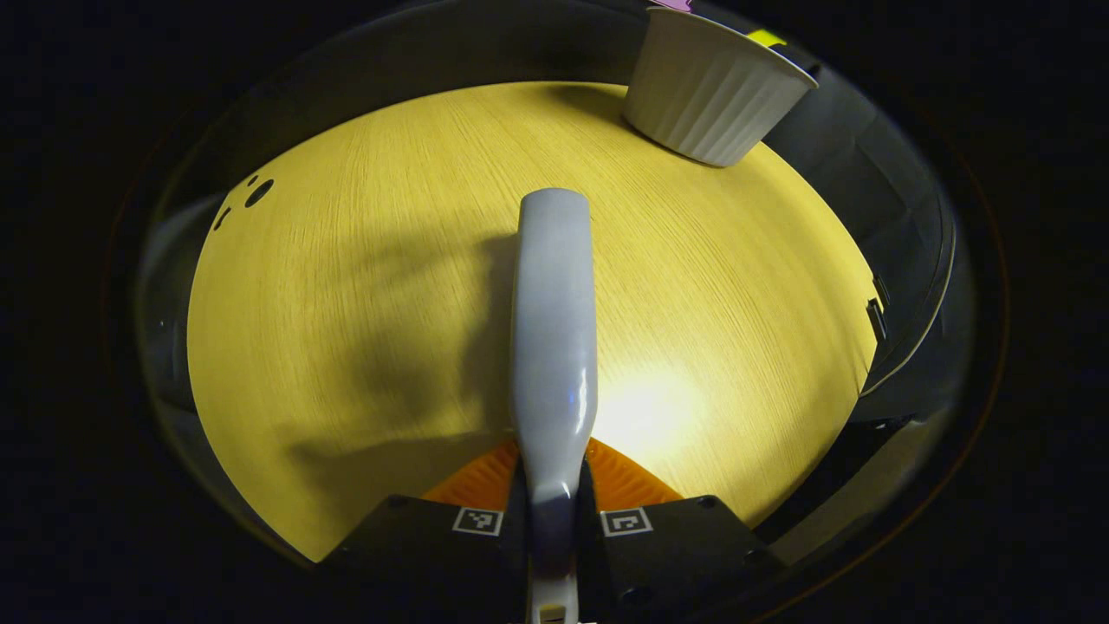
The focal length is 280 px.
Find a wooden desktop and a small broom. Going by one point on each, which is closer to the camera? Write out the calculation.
Wooden desktop: at (346, 302), depth: about 13.0 cm
Small broom: at (555, 330), depth: about 9.2 cm
Comparison: 9.2 < 13.0
Answer: small broom
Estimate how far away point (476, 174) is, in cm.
16.8
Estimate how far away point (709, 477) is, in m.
0.126
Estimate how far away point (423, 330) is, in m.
0.132
